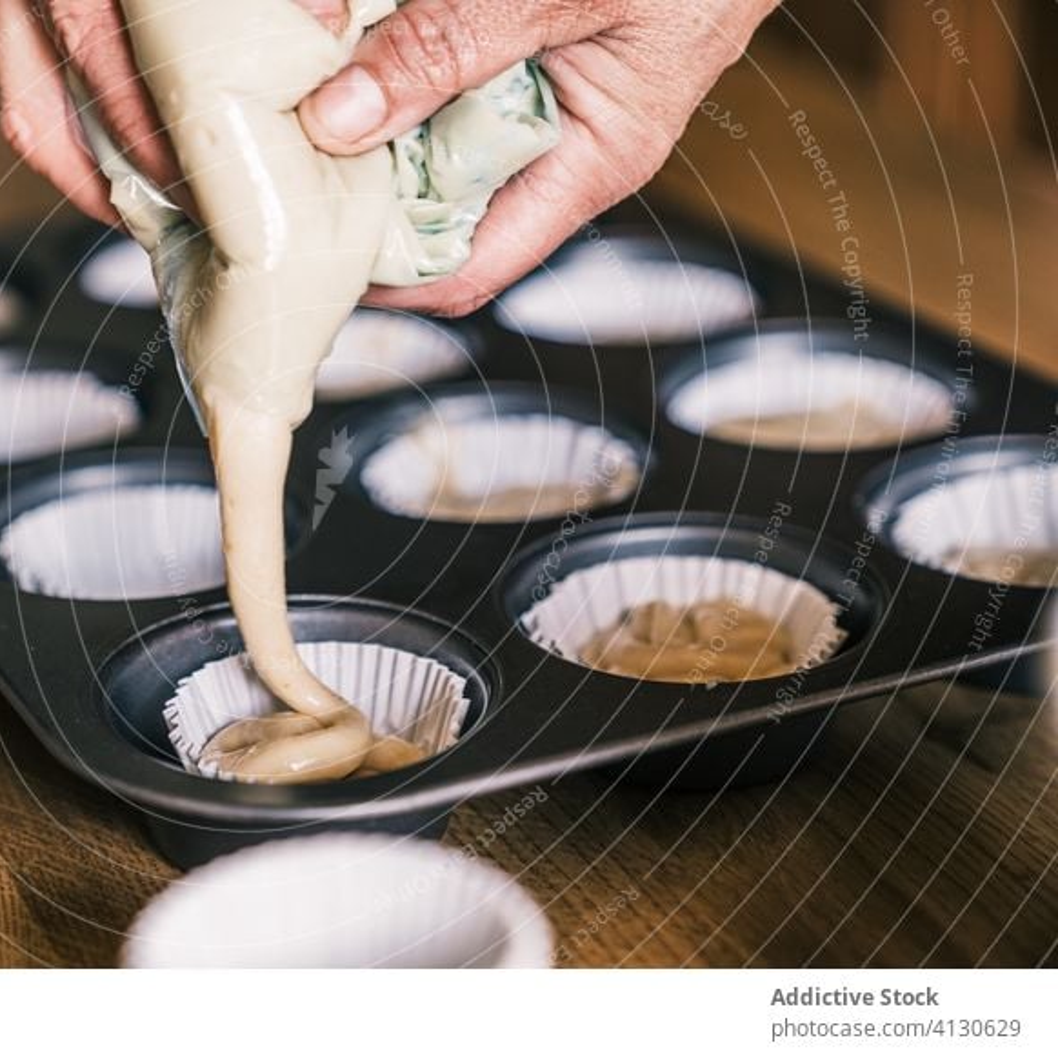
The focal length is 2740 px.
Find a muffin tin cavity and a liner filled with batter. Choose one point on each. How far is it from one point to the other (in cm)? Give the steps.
Muffin tin cavity: at (337, 648), depth ≈ 51.0 cm
Liner filled with batter: at (686, 620), depth ≈ 53.4 cm
Offset across the image ≈ 6.8 cm
Depth offset = 53.4 − 51.0 = 2.4 cm
Total distance = √(offset across the image² + depth offset²) = √(6.8² + 2.4²) = 7.2 cm
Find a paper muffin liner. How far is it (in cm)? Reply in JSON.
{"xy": [342, 911], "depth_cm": 45.9}
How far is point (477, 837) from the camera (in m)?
0.48
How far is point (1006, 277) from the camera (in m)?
0.63
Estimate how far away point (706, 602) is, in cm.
53.6
